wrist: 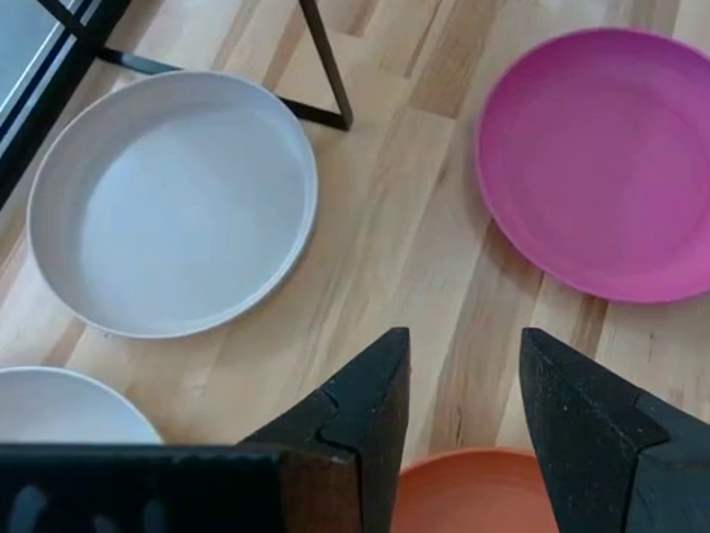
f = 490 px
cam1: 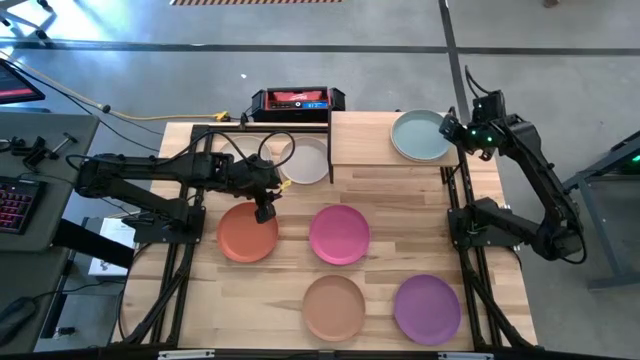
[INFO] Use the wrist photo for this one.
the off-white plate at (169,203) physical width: 186 millimetres.
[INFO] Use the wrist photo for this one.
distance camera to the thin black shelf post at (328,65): 280 millimetres.
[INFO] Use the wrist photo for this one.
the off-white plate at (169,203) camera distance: 334 millimetres.
